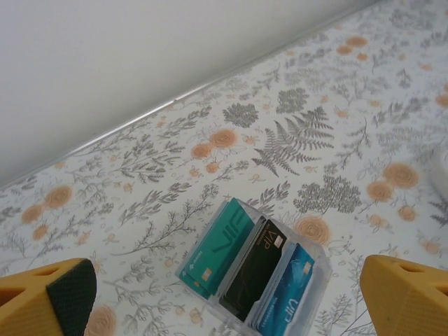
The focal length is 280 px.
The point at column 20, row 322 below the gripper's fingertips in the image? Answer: yes
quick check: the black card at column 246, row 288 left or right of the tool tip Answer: right
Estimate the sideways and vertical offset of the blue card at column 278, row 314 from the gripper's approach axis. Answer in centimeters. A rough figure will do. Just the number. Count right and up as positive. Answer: (5, -15)
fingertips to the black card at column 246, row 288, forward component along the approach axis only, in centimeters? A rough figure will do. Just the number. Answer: 11
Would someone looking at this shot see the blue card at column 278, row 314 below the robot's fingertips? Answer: yes
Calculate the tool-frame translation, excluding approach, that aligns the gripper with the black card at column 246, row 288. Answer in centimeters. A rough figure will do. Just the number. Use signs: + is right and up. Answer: (2, -14)
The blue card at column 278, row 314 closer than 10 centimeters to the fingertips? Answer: no
